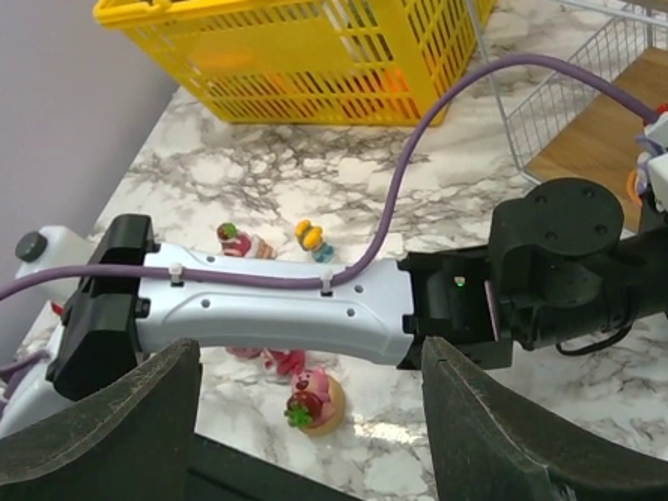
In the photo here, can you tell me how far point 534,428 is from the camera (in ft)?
0.280

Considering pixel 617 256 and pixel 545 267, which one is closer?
pixel 545 267

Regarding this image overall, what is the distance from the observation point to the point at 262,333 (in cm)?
38.0

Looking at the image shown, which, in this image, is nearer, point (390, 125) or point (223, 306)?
point (223, 306)

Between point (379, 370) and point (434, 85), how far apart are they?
0.325 metres

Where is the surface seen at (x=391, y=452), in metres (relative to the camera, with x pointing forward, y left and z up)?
(0.524, -0.052, -0.181)

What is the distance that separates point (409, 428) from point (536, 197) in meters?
0.270

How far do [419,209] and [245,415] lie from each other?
29.2 centimetres

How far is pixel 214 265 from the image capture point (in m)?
0.383

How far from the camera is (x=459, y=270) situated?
1.294 feet

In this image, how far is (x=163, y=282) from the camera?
37.0cm

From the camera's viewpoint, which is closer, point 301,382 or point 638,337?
point 638,337

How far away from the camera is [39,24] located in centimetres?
88.1

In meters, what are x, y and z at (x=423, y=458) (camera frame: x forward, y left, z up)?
(0.509, -0.078, -0.181)

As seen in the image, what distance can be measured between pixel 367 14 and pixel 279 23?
0.111m

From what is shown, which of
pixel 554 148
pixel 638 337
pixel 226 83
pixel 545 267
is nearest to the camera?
pixel 545 267

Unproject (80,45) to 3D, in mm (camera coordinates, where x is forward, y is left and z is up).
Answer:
(939, 401, 323)

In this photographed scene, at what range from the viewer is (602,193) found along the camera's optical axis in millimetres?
339

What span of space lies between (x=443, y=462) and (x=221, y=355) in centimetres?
58.7

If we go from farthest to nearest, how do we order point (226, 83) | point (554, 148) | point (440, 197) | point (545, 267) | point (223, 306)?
point (226, 83) > point (440, 197) > point (554, 148) > point (223, 306) > point (545, 267)

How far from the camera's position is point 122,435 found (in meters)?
0.092

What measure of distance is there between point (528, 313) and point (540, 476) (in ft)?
1.062

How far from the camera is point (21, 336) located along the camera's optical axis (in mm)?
899
